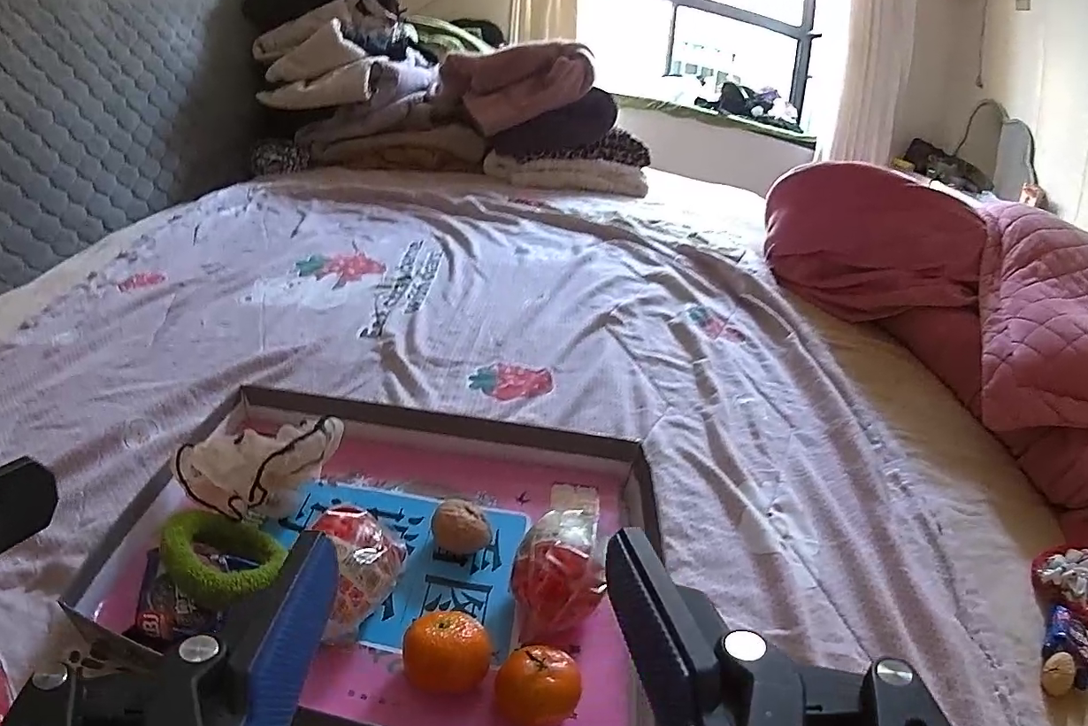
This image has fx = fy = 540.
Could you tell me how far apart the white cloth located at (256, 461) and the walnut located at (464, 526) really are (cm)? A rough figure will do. 12cm.
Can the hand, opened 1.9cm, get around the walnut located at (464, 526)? No.
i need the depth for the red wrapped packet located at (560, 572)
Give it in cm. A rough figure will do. 24cm.
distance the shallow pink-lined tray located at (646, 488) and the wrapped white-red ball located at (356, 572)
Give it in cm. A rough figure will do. 19cm.
